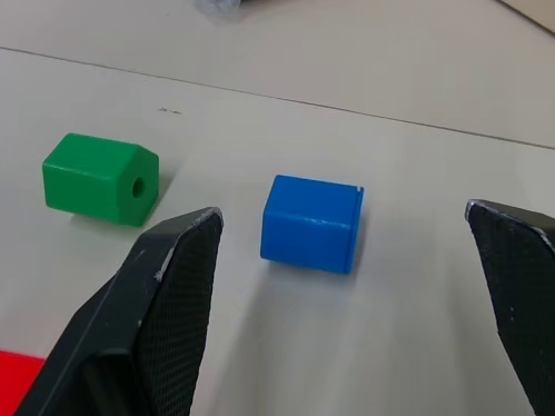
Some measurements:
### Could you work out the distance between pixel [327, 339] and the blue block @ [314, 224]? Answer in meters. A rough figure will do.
Around 0.04 meters.

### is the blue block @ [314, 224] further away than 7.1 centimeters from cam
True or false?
True.

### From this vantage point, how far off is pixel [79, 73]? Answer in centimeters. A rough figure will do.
About 23 centimeters from the camera.

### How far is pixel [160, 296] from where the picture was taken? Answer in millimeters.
Looks like 66 millimeters.

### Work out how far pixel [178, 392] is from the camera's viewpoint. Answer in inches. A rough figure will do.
Somewhere near 3 inches.

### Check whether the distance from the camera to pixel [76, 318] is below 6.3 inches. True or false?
True.

